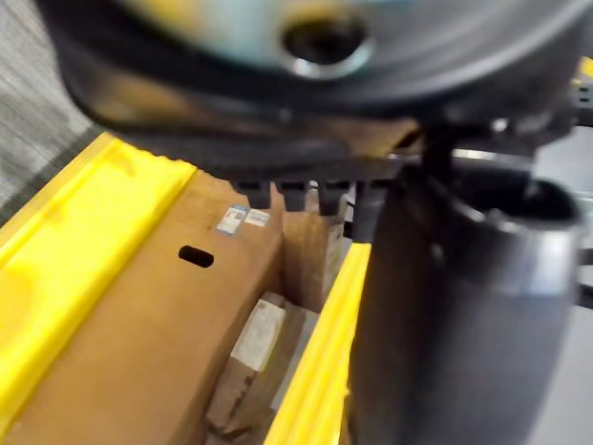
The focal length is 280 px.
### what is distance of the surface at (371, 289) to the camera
approximately 6.5 cm

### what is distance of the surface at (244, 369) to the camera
approximately 35.5 cm

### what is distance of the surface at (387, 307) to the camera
approximately 5.6 cm

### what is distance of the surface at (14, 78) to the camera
approximately 54.0 cm

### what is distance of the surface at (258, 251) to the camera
approximately 44.6 cm

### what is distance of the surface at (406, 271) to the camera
approximately 5.0 cm

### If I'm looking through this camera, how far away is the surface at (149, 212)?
approximately 54.0 cm

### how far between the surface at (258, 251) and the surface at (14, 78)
approximately 55.1 cm

